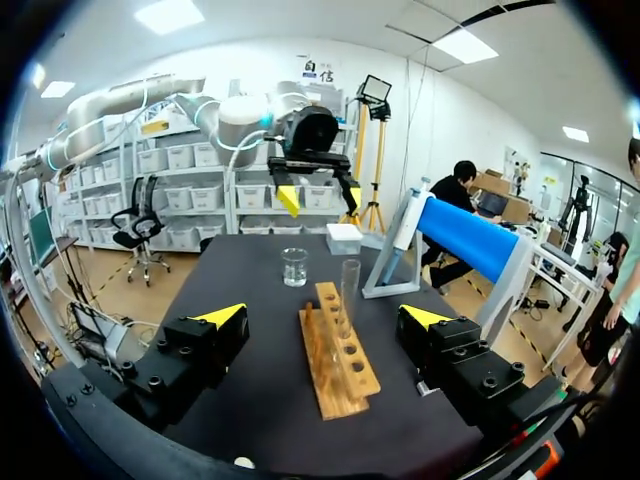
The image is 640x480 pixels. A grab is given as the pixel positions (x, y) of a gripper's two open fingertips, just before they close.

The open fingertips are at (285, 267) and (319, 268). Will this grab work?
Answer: No

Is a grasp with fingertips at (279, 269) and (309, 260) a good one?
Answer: Yes

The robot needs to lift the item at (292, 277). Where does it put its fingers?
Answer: [[278, 265], [311, 265]]

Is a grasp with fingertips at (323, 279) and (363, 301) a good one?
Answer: Yes

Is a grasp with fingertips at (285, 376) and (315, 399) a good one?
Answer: No

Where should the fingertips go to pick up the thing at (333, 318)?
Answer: [[336, 275], [372, 289]]

